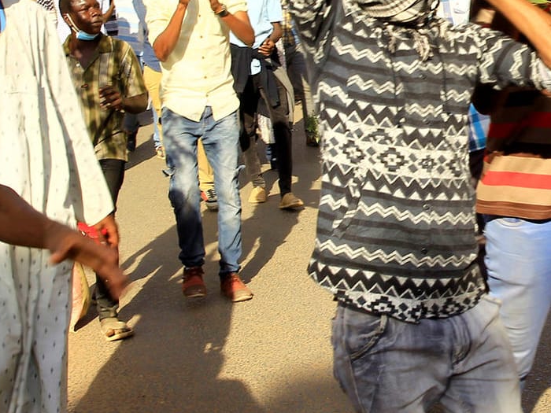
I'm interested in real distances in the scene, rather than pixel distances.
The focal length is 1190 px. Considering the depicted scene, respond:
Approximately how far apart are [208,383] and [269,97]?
417cm

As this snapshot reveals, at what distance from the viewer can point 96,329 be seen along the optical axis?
736 cm

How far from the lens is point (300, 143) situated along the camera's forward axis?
13.2 metres

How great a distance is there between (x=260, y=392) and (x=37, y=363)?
1.31 metres

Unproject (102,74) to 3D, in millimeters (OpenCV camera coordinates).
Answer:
(-1015, -791, 7295)

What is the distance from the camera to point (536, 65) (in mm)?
3101

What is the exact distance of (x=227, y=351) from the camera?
6.56 metres

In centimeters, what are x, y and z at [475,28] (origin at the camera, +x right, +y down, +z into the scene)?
(54, -48, 319)

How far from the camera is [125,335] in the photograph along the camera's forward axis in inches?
277

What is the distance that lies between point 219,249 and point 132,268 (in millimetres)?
1119

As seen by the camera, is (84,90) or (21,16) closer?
(21,16)

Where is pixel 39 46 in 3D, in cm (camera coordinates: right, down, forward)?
(-95, -66, 504)

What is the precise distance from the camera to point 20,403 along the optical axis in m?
4.86

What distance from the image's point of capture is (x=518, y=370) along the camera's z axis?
139 inches

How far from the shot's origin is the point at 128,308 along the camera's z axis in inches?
301

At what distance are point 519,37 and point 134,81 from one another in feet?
13.8

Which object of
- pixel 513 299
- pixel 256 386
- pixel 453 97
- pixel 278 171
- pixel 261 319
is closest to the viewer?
pixel 453 97

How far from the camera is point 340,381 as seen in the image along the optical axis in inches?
125

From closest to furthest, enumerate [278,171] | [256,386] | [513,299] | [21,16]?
[513,299], [21,16], [256,386], [278,171]

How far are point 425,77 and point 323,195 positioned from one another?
1.36 ft

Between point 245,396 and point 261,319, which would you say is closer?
point 245,396

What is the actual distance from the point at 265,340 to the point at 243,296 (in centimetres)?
83

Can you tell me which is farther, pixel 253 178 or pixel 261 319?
pixel 253 178
